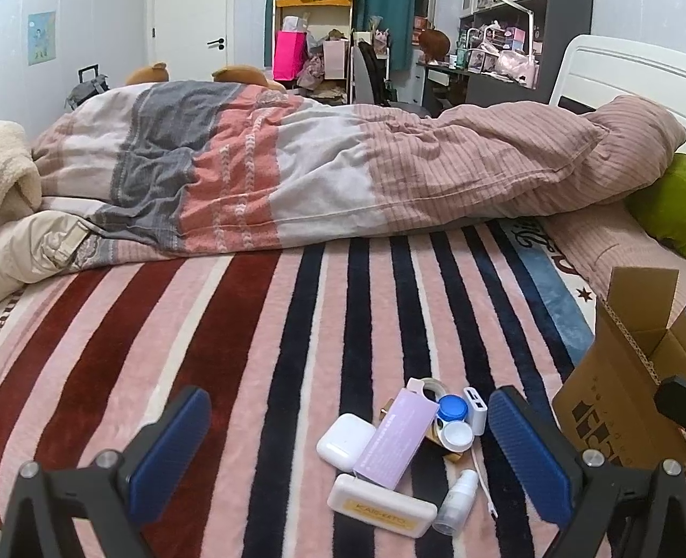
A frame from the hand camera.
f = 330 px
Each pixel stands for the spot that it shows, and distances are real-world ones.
1. Between the spot at pixel x=217, y=127 and the spot at pixel x=478, y=495, what's the distance? A rough figure will do.
Around 660 mm.
2. Between the spot at pixel x=443, y=427 and the spot at pixel x=557, y=262, what's the distance? A rough figure will do.
Around 418 mm.
3. Between the spot at pixel x=404, y=460 and the spot at pixel x=517, y=196, what's the distance? A rough figure will do.
Around 477 mm.
4. depth of the spot at pixel x=404, y=460
A rough figure will do.
Around 226 mm.
5. Find the distance between the spot at pixel x=478, y=495 and the camera. A rough figure will do.
Around 224 mm.
